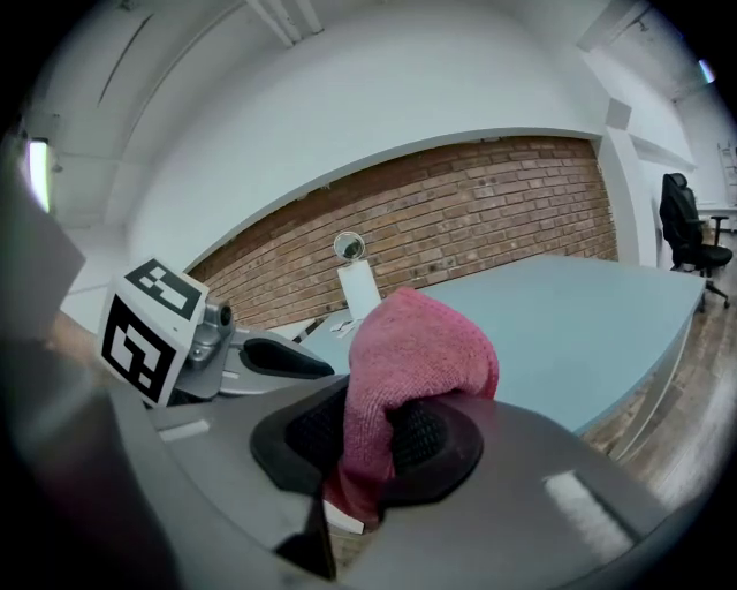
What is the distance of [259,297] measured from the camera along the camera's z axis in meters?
1.068

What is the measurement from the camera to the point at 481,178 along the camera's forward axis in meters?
0.712

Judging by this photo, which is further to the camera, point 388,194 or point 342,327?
point 388,194

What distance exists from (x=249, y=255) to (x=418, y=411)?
1310 millimetres

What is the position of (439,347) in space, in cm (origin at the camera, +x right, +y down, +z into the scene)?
(3.4, 2.9, 8.1)

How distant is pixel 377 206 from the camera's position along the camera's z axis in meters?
0.834

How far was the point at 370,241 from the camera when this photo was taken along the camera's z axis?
2.872 feet

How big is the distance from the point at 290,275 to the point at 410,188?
83.2cm

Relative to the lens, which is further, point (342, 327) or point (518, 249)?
point (518, 249)

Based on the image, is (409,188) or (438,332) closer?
(438,332)

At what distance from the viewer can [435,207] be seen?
78.8 cm

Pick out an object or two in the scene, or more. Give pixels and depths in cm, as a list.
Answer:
- pink cloth (420, 340): 8.6 cm

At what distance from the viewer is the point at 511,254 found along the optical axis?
75.9 cm

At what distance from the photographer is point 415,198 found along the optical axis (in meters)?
0.796

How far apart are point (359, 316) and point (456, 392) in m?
0.625

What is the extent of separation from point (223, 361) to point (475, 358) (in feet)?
0.574

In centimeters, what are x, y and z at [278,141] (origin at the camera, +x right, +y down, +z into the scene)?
(-51.2, -81.5, 70.3)

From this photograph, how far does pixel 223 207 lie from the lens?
0.833m
